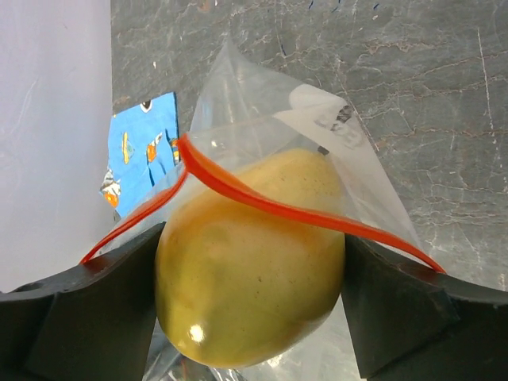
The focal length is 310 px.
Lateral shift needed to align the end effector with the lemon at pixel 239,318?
left 0.3 cm
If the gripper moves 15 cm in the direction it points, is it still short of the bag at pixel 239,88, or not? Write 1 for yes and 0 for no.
1
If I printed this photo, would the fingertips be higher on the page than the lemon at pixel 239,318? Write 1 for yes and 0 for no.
1
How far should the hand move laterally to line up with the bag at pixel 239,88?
left 1.3 cm
